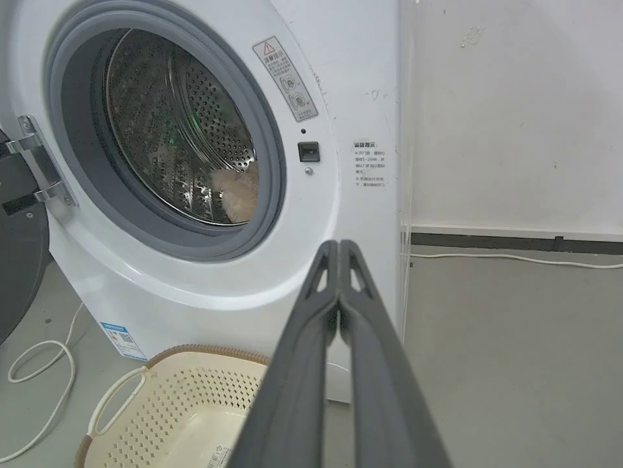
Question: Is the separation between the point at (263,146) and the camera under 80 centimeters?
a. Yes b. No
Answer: a

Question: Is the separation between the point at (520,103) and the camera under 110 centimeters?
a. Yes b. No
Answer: a

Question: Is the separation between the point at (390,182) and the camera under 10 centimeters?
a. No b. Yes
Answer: a

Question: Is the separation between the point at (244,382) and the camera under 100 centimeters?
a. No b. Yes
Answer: b

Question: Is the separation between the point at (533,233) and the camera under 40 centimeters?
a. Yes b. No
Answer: b

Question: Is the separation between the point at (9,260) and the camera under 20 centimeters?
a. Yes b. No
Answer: b

